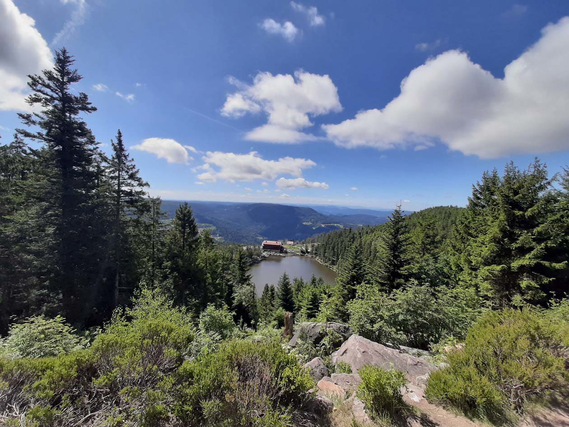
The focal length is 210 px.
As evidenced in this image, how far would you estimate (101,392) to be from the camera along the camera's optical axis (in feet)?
11.3

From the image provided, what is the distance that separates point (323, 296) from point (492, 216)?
11015 millimetres

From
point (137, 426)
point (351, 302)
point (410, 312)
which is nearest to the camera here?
point (137, 426)

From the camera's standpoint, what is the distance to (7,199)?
44.2ft

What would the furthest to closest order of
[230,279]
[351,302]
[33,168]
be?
[230,279] → [33,168] → [351,302]

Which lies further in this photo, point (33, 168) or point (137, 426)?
point (33, 168)

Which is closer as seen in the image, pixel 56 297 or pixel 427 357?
pixel 427 357

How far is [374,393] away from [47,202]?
60.0ft

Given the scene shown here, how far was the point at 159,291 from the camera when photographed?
36.3 feet

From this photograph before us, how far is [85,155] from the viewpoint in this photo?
13625 millimetres

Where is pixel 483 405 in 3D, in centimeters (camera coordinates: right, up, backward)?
(331, -320, -342)

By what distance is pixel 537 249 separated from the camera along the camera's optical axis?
10.1 metres

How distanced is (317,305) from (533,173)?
64.8 ft

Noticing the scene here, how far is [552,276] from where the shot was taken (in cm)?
1120

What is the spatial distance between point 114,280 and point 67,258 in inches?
138

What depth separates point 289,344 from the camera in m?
7.70

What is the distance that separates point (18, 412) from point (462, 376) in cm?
693

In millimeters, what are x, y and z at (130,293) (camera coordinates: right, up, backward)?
(-11961, -6253, -15984)

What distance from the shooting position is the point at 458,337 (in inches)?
275

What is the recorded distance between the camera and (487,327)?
4.32 metres

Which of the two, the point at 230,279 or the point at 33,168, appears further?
the point at 230,279

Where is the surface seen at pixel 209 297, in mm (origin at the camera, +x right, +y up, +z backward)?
(-7002, -7827, -19250)

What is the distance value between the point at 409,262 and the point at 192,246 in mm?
18074
